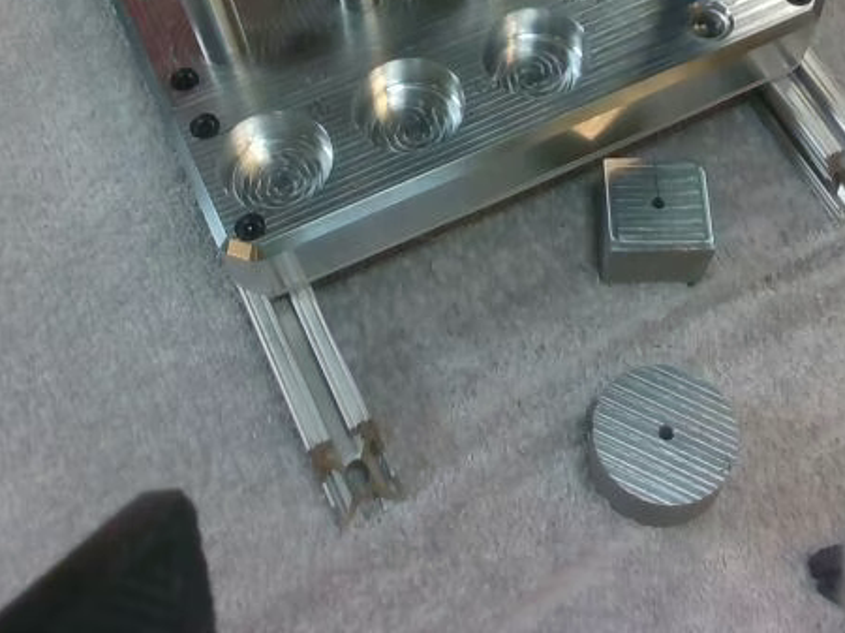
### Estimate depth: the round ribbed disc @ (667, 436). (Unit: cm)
38.5 cm.

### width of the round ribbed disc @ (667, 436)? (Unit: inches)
1.9 in.

